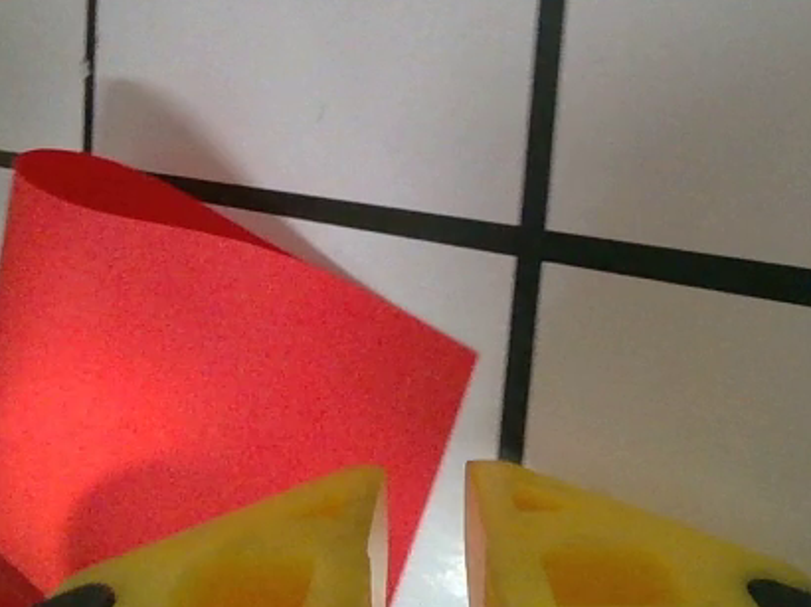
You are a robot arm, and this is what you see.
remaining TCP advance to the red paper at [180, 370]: 3.6 centimeters
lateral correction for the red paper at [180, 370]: left
